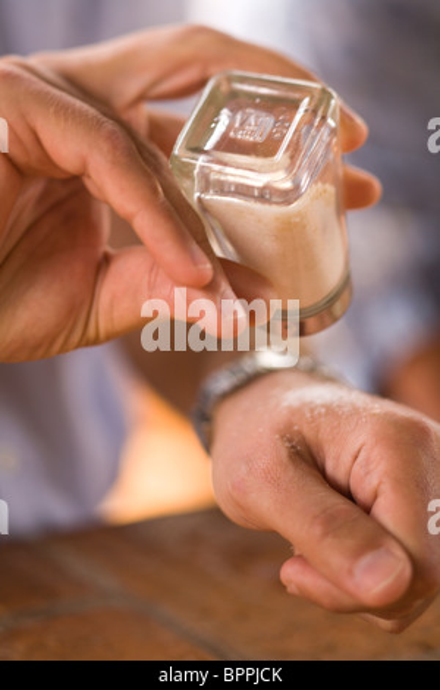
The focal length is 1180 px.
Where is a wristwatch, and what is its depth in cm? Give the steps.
Location: (242, 380)
Edge pixels: (192, 413), (310, 357)
Apparent span = √((310 − 192)² + (413 − 357)²) = 131 px
Physical span ≈ 4.9 cm
Depth = focal length × physical span ÷ apparent span = 1180 × 4.9 ÷ 131 = 44.1 cm
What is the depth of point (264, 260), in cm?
36.3
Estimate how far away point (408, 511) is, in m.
0.322
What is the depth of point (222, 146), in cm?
35.3
